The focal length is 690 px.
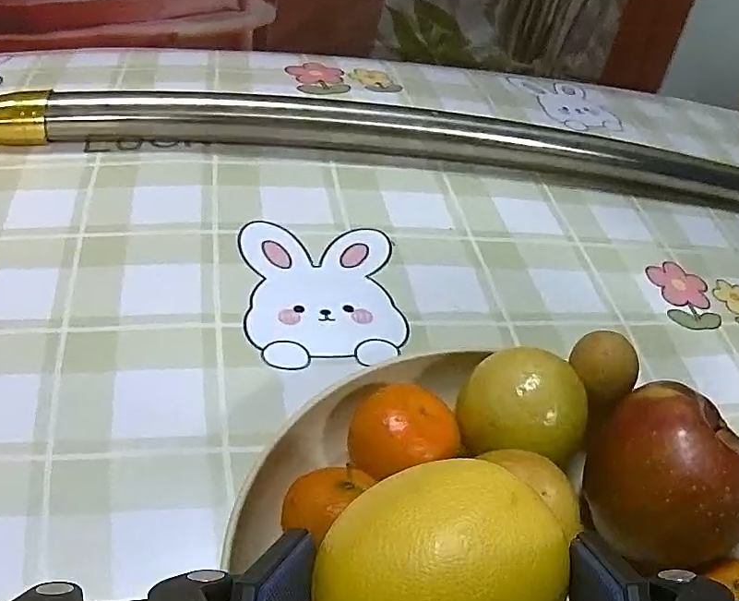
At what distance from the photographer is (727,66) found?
110.3cm

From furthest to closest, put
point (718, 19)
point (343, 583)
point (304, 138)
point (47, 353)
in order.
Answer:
point (718, 19)
point (304, 138)
point (47, 353)
point (343, 583)

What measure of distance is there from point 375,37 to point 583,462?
58.8 centimetres

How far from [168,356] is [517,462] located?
0.141 meters

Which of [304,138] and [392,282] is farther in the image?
[304,138]

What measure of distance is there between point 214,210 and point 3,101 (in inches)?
5.75

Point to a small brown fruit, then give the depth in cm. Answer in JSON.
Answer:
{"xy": [601, 358], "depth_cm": 23.8}

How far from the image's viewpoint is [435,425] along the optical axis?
215 mm

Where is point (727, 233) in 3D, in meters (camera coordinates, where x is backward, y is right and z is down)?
(-0.421, 0.240, -0.051)

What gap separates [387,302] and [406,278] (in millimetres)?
20

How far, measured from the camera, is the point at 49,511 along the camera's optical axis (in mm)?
203

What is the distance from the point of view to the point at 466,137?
1.286 feet

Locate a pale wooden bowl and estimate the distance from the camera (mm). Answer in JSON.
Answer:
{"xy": [268, 469], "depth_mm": 203}

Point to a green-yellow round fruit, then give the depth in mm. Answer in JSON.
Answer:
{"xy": [523, 404], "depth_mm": 217}

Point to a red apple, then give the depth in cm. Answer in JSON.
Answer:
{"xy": [673, 478], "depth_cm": 19.3}

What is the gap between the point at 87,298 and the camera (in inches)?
10.82

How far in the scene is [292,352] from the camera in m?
0.275

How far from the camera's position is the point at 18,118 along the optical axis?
336mm

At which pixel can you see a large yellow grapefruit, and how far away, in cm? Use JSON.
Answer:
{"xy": [443, 580], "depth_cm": 11.5}

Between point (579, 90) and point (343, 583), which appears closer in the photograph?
point (343, 583)

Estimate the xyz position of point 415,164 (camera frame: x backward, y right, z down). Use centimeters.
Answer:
(-39.6, 2.6, -7.9)

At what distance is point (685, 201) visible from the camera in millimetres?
438
